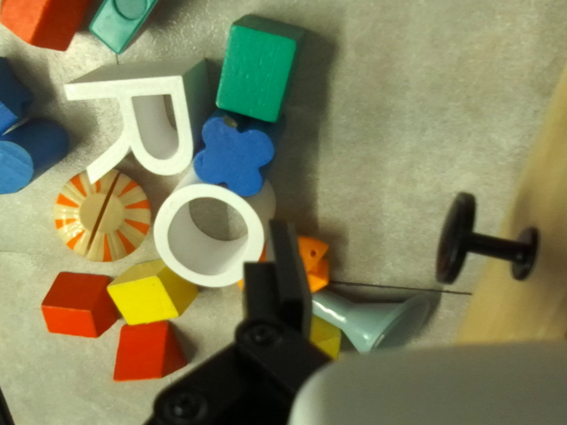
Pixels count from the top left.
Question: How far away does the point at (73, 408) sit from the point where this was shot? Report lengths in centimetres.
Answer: about 44.1 centimetres

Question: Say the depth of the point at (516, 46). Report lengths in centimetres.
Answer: about 25.6 centimetres

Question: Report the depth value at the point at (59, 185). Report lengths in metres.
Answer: about 0.331 metres

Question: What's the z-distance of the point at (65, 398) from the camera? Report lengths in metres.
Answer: about 0.437 metres

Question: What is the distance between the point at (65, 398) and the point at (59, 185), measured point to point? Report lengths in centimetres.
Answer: about 21.4 centimetres

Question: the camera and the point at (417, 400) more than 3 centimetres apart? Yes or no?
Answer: yes

